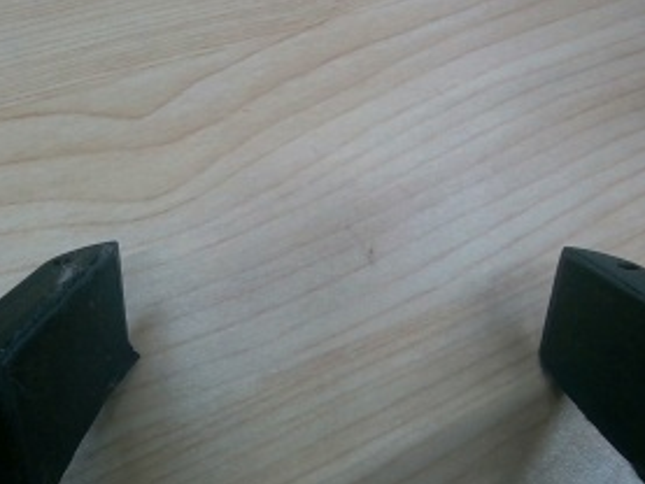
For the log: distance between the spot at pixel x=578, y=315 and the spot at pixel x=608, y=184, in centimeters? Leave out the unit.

5.5

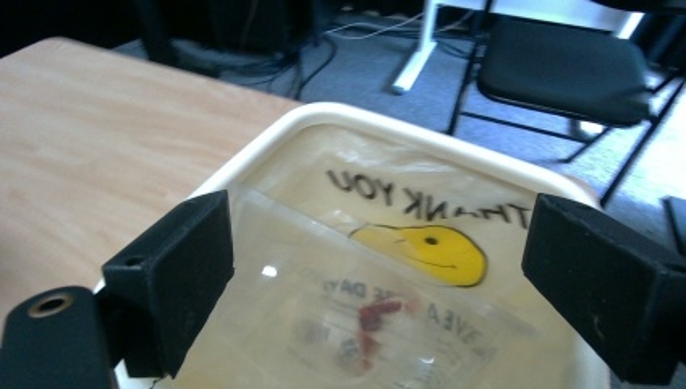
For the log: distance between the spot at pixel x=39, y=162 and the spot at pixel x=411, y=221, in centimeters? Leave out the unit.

40.3

